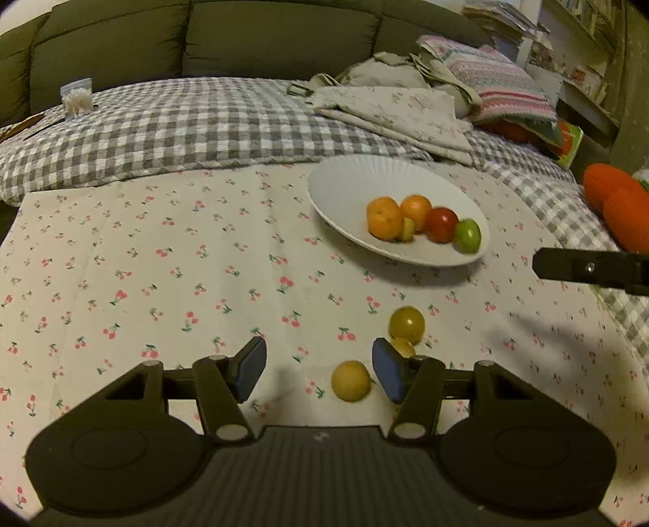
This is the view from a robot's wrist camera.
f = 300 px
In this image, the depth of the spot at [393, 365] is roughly 4 inches.
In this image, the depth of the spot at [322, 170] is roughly 14 inches.
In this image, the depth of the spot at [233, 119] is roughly 16 inches.
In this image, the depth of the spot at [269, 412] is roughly 7 inches.
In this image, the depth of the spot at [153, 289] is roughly 9 inches.
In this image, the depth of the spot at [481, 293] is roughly 11 inches.
